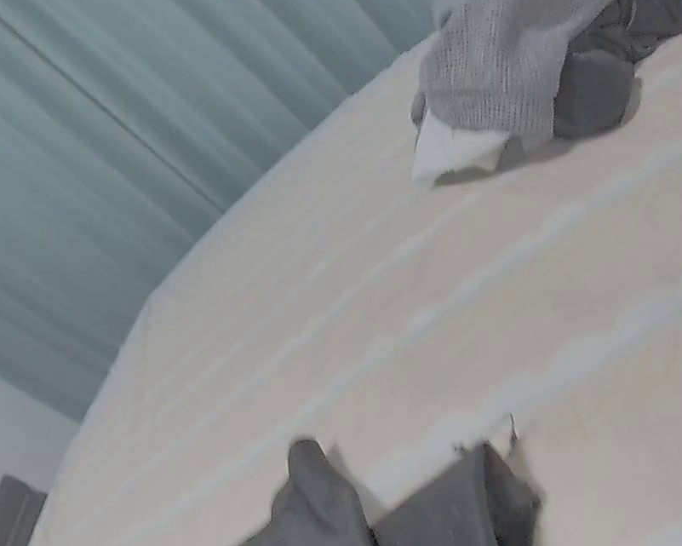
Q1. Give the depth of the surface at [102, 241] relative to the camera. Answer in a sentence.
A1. In this image, the depth of the surface at [102, 241] is roughly 1.747 m.

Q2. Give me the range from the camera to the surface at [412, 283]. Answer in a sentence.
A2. The depth of the surface at [412, 283] is 0.262 m.

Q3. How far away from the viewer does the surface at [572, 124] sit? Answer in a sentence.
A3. The surface at [572, 124] lies at roughly 0.238 m from the camera.

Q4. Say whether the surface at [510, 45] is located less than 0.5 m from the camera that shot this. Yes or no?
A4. Yes

